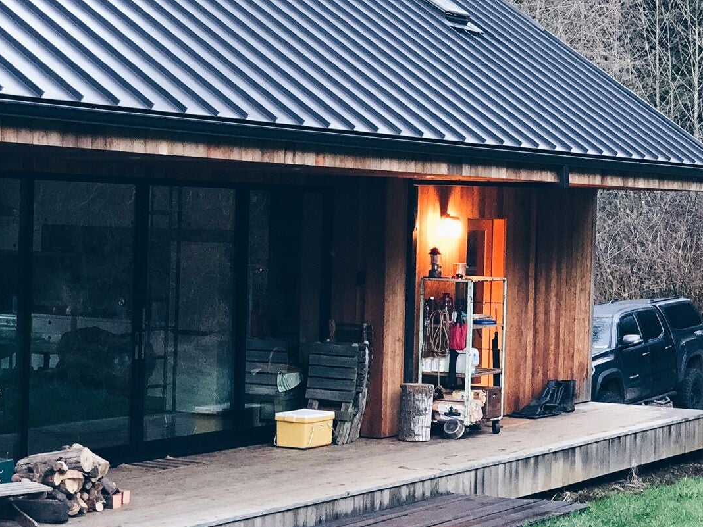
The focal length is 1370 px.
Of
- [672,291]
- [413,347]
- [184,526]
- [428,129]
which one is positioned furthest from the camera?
[672,291]

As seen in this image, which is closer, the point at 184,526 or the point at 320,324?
the point at 184,526

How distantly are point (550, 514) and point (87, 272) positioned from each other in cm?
388

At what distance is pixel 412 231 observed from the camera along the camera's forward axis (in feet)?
41.5

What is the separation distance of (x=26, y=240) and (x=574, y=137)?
5.29m

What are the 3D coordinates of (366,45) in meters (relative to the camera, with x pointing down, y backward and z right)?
(-1.90, -11.92, 0.14)

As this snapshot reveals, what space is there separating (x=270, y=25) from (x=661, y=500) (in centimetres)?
514

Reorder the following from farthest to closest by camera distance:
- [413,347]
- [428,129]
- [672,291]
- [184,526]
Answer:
[672,291] > [413,347] > [428,129] > [184,526]

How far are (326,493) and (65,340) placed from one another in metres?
2.29

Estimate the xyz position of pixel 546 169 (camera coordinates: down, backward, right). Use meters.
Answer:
(-0.83, -12.02, 1.72)

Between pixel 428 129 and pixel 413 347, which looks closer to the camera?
pixel 428 129

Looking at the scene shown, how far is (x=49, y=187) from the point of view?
396 inches

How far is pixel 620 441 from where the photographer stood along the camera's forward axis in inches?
511

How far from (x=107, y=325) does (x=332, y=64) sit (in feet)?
8.95

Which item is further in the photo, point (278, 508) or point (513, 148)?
point (513, 148)

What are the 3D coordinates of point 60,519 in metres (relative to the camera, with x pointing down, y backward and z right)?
(1.58, -8.52, -1.79)

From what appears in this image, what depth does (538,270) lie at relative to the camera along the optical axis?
14.5 metres

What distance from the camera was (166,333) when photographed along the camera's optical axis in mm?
11077

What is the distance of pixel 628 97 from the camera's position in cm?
1548

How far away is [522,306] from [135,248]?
487 cm

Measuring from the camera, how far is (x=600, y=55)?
28290 millimetres

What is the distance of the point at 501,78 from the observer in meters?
13.3

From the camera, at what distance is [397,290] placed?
41.0 ft
